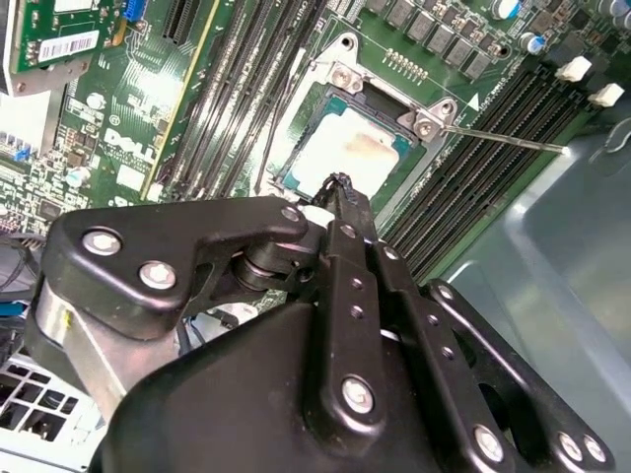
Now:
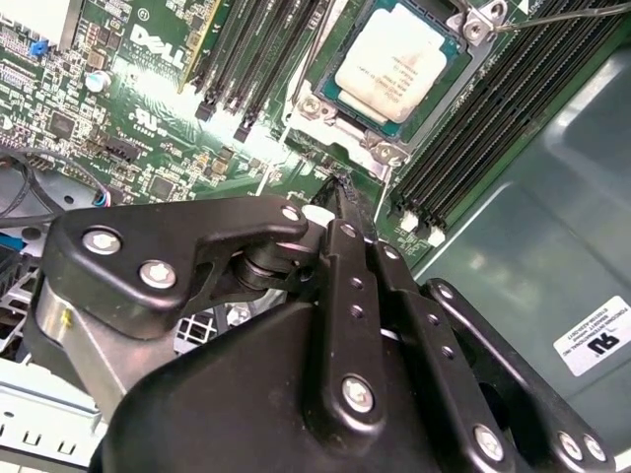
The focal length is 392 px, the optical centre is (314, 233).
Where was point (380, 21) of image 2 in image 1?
[331, 123]
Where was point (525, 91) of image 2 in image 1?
[483, 177]
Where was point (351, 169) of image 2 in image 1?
hidden
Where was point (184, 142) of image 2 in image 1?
hidden
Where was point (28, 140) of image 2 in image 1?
[21, 223]
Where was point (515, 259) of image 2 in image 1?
hidden
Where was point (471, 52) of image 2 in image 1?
[425, 145]
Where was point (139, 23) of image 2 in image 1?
[111, 127]
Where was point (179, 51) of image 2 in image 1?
[149, 149]
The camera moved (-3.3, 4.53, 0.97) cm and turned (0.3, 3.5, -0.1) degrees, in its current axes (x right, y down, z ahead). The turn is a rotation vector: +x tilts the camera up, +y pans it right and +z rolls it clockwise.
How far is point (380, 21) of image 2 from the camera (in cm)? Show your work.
Match in image 1: (331, 123)
Lens distortion: small
Without the rotation = (331, 123) rotated by (-0.3, -3.5, 0.1) degrees = (307, 125)
Disparity in y = 125 − 21 = 104 px
Pixels from centre = 125 − 233 = -108 px
Depth = (focal length × move down − pixels from centre × move ahead) ÷ disparity = (392 × 4.53 − (-108) × 0.97) ÷ 104 = (1775.76 − (-104.76)) ÷ 104 = 1880.52 ÷ 104 = 18.1 cm
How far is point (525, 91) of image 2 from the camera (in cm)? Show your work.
Match in image 1: (483, 177)
Lens distortion: small
Without the rotation = (483, 177) rotated by (-0.3, -3.5, 0.1) degrees = (455, 181)
Disparity in y = 181 − 91 = 90 px
Pixels from centre = 181 − 233 = -52 px
Depth = (focal length × move down − pixels from centre × move ahead) ÷ disparity = (392 × 4.53 − (-52) × 0.97) ÷ 90 = (1775.76 − (-50.44)) ÷ 90 = 1826.2 ÷ 90 = 20.3 cm
